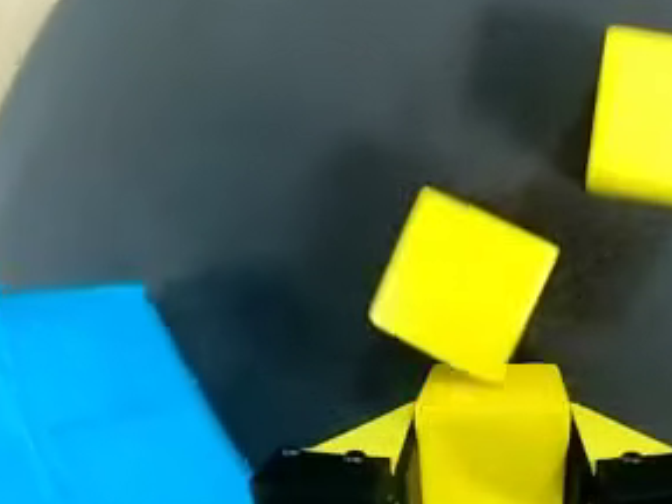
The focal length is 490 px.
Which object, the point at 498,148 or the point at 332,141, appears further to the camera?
the point at 332,141

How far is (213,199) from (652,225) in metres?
0.132

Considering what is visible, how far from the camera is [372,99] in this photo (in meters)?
0.135

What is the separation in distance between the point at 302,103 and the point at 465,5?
5.6 cm

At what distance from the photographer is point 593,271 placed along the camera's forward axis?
0.362 feet

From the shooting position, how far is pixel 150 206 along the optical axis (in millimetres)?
174

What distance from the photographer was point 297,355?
0.148 metres

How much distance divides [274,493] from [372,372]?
2.41 inches

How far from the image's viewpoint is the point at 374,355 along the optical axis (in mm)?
137

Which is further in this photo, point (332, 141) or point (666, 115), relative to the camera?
point (332, 141)

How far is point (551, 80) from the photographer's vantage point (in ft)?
0.370

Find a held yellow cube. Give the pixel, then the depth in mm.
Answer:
(491, 472), 91 mm

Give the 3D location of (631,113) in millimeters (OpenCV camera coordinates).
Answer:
(55, -27, 79)

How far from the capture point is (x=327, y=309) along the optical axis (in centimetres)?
14.3

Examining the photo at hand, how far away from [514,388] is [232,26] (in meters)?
0.144

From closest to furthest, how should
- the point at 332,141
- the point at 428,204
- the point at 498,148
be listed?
1. the point at 428,204
2. the point at 498,148
3. the point at 332,141

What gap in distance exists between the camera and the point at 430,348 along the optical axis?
0.100 m

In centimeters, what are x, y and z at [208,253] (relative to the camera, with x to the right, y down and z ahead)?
(-4.3, 0.1, 16.2)
